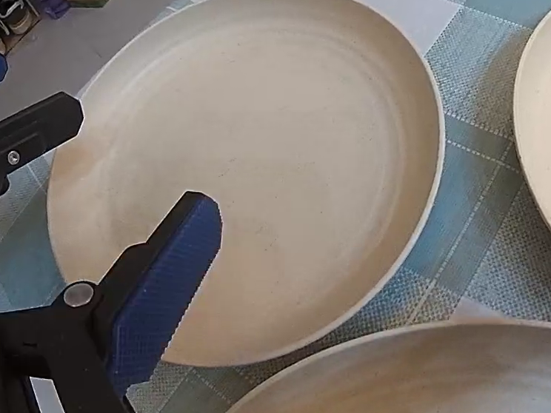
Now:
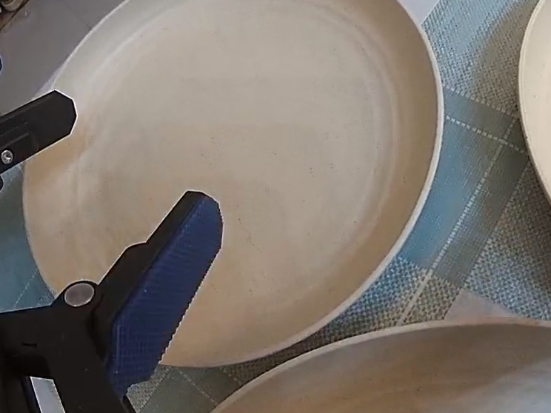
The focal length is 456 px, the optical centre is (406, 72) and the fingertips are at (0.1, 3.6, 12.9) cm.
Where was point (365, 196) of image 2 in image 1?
[371, 210]
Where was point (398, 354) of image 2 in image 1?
[403, 352]
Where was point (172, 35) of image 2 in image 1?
[189, 64]
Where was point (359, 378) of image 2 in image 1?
[366, 376]
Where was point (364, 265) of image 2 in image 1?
[371, 274]
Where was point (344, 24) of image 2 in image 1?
[351, 54]
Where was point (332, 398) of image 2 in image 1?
[340, 395]
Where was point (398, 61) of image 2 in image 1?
[402, 87]
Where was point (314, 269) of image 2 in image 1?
[324, 278]
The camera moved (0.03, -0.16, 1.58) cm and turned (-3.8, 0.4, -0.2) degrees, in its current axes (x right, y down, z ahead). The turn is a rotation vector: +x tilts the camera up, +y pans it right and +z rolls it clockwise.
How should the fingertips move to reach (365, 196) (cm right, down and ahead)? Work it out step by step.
Same point in image 1: (371, 210)
Lens distortion: too large to triangulate
Depth: about 16.6 cm
Right of the camera = (x - centre x) * depth / focal length = (365 - 406) * 16.6 / 456 = -1.5 cm
Down from the camera = (y - centre y) * depth / focal length = (196 - 72) * 16.6 / 456 = 4.5 cm
From the fingertips = (right, down, depth) - fingertips = (-1.5, 4.5, 16.6) - (0.1, 3.6, 12.9) = (-1.6, 0.9, 3.7) cm
Would closing now pinch that exact spot? no
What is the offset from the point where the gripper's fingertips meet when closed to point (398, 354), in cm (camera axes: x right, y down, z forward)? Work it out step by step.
Same point in image 1: (403, 352)
Lens distortion: noticeable, but triangulation still works here
Without the rotation = (403, 352) rotated by (3.8, -0.4, 0.2) degrees = (399, 312)
Disparity in y = 312 - 354 = -42 px
Pixels from centre = 312 - 72 = 240 px
Depth = (focal length * move down - pixels from centre * move ahead) / disparity = (456 * (-0.16) - 240 * 1.58) / (-42) = (-72.96 - 379.2) / (-42) = -452.16 / (-42) = 10.8 cm
Right of the camera: about -0.2 cm
Down from the camera: about 7.8 cm
From the fingertips = (right, down, depth) - fingertips = (-0.2, 7.8, 10.8) - (0.1, 3.6, 12.9) = (-0.3, 4.2, -2.1) cm
Would closing now pinch that exact spot? no
